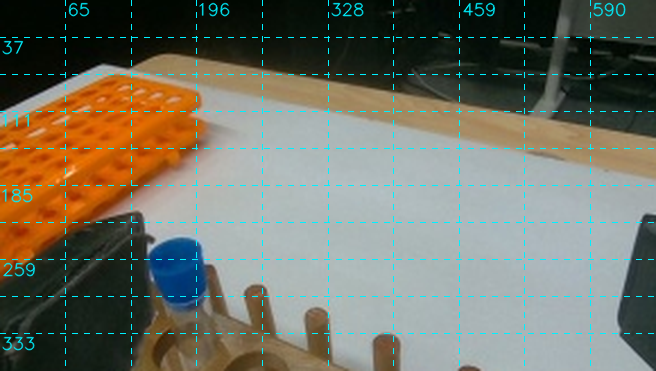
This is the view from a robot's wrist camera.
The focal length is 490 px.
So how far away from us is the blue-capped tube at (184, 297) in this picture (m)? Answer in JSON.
{"result_m": 0.149}
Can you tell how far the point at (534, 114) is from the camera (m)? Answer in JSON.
{"result_m": 1.632}
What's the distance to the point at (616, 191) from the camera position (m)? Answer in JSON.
{"result_m": 0.345}
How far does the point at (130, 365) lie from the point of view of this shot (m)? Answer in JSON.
{"result_m": 0.078}
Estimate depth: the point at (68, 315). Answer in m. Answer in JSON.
{"result_m": 0.064}
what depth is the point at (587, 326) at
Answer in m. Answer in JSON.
{"result_m": 0.256}
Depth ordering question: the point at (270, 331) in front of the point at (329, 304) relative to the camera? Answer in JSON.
{"result": true}
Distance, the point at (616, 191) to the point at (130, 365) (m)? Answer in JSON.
{"result_m": 0.358}
